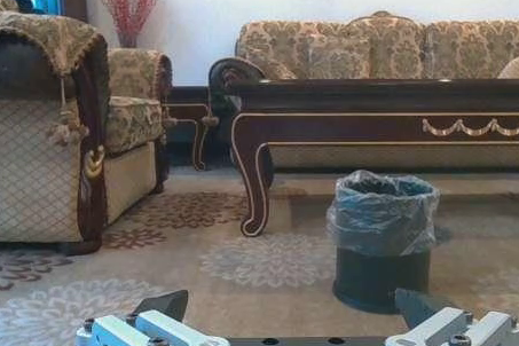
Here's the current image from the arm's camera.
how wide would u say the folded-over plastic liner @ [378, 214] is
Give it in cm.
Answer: 21.9
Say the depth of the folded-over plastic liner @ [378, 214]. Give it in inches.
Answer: 37.1
